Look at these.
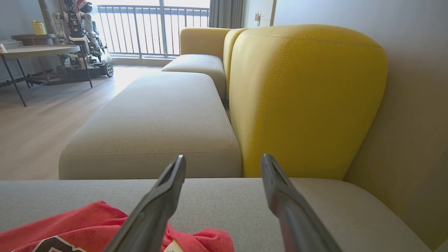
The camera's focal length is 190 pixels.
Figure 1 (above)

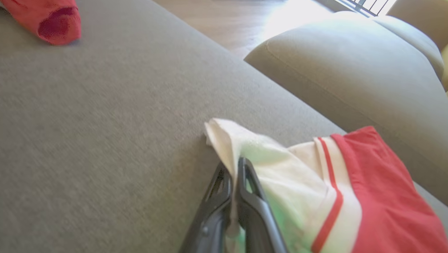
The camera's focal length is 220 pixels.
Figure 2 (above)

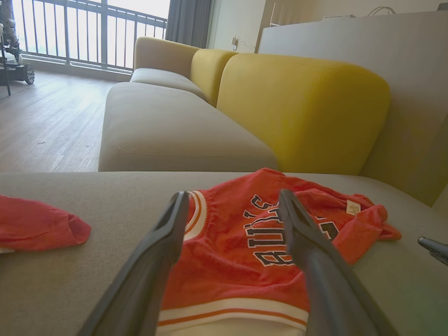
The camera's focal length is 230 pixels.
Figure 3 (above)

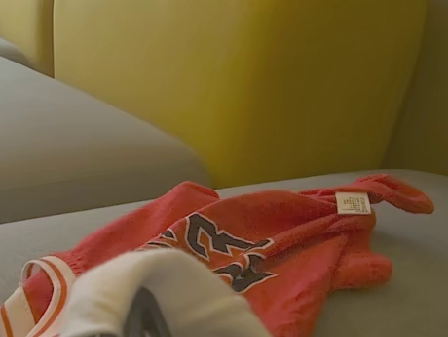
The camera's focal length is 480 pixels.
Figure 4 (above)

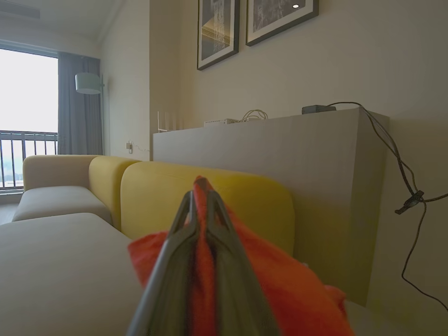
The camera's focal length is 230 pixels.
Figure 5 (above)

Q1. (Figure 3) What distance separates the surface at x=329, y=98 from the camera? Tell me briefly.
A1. About 693 mm.

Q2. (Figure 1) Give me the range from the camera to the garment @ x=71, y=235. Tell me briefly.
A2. Close to 223 mm.

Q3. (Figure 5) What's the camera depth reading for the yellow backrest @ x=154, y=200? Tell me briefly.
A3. Around 973 mm.

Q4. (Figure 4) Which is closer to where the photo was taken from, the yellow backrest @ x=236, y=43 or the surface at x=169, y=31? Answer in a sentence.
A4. The yellow backrest @ x=236, y=43 is nearer the lens.

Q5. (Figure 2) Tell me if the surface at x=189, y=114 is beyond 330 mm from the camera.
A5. no

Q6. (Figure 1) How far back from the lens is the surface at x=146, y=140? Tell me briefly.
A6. Looks like 577 mm.

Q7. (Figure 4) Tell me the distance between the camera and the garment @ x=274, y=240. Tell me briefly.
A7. Somewhere near 389 mm.

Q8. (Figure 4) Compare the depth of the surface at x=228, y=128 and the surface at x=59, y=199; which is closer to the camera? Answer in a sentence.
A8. Pretty sure it's the surface at x=59, y=199.

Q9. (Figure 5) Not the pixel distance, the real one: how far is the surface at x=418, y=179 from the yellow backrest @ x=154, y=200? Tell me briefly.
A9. Roughly 930 mm.

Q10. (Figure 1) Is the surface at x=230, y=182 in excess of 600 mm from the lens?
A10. no

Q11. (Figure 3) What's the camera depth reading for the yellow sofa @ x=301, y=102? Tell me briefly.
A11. Maybe 751 mm.

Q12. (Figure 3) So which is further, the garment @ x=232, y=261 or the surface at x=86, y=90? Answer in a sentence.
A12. It would be the surface at x=86, y=90.

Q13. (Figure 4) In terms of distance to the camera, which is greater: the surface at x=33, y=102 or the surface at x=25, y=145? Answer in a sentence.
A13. The surface at x=33, y=102 is farther.

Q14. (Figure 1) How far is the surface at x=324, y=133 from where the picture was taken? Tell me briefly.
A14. About 460 mm from the camera.

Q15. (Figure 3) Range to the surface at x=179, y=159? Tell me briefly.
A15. Depth: 660 mm.

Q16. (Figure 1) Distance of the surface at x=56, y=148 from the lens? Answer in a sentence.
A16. The depth is 1053 mm.

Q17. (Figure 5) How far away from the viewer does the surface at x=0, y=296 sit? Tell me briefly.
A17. Roughly 532 mm from the viewpoint.

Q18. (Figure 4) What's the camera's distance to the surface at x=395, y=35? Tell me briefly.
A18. About 822 mm from the camera.

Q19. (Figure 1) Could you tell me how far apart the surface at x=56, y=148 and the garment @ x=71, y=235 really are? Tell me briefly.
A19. ~1142 mm

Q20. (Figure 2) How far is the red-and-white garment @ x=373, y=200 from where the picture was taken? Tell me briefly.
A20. 128 mm, roughly.

